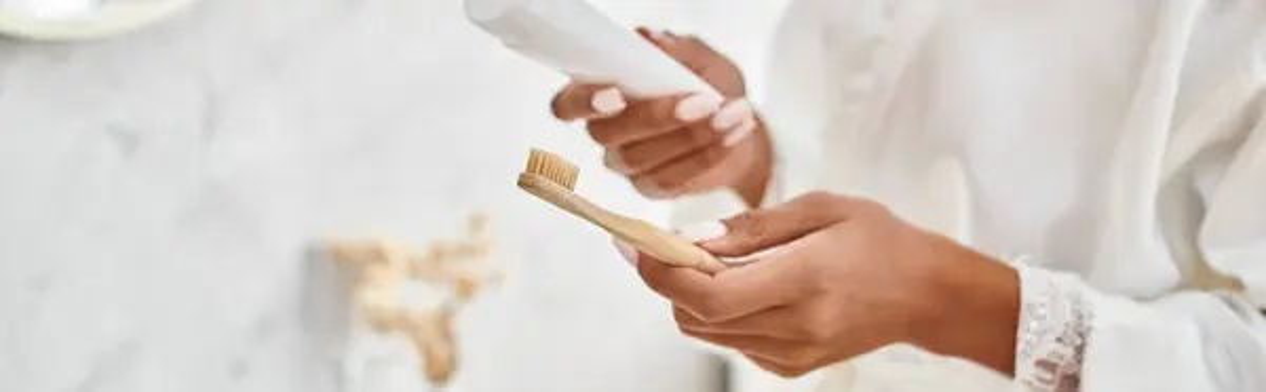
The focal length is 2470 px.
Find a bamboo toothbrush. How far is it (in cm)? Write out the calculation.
Location: (625, 228)
Endpoints: (524, 169), (716, 272)
Apparent size = √((716 - 524)² + (272 - 169)²) = 218 px
True size ≈ 9.6 cm
Distance = focal length · true size / apparent size = 2470 · 9.6 / 218 = 108.8 cm
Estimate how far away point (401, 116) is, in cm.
150.9
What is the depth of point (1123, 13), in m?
1.324
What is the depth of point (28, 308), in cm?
127.9
